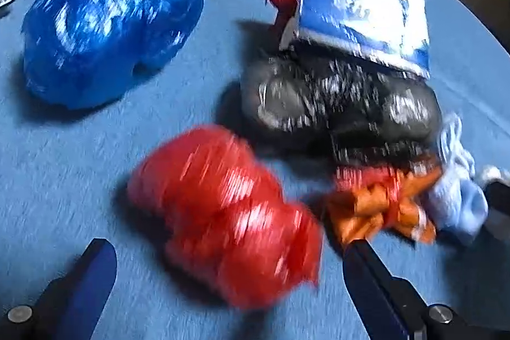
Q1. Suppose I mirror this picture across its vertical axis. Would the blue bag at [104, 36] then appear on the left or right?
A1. Right

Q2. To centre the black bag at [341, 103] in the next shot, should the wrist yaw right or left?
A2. Right

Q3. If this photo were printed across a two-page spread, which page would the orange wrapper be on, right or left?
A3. Right

